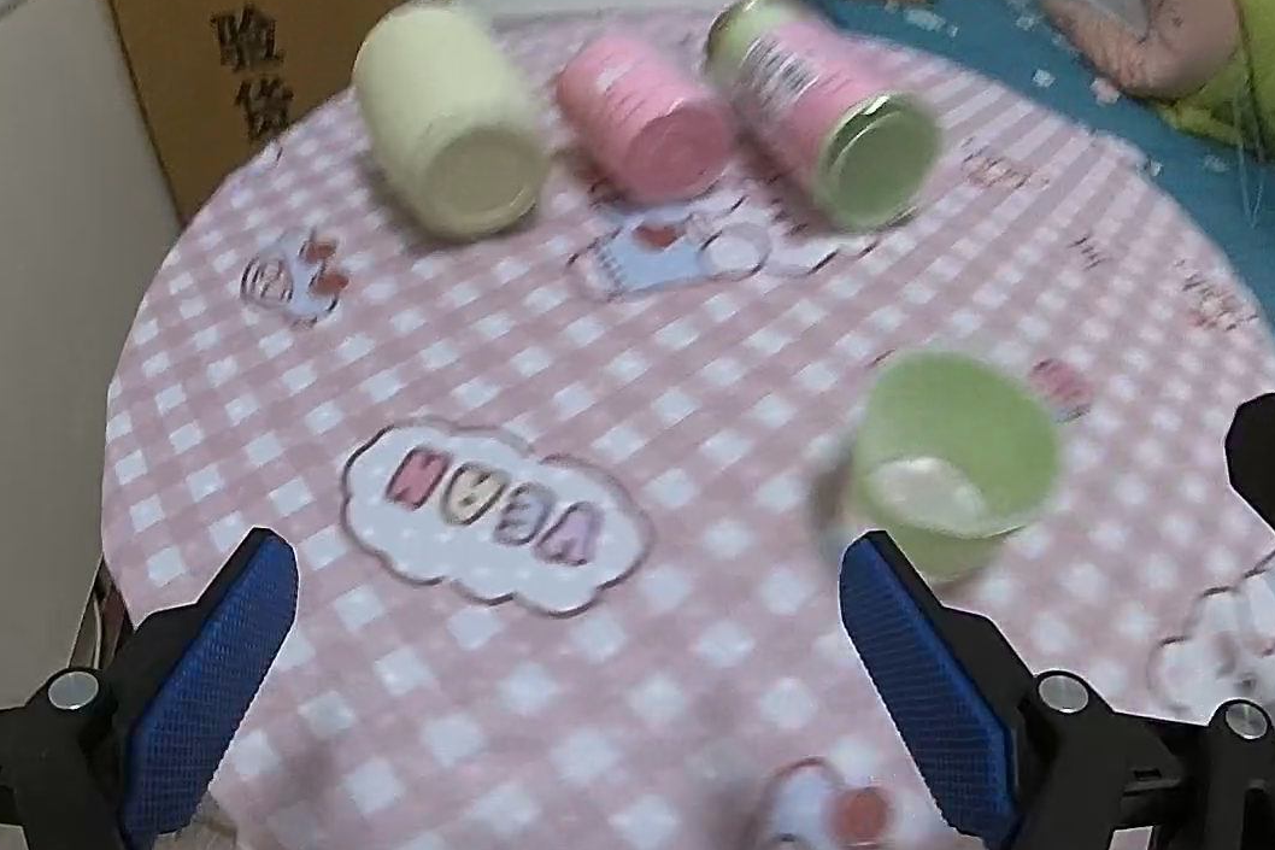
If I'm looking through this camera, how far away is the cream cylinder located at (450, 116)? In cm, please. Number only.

27.8

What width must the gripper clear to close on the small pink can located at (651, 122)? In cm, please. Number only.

5.8

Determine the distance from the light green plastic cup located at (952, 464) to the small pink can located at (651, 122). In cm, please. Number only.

18.0

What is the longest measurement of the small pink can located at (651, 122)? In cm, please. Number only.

8.7

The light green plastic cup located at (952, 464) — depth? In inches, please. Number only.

8.7

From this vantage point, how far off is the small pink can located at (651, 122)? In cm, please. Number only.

30.0

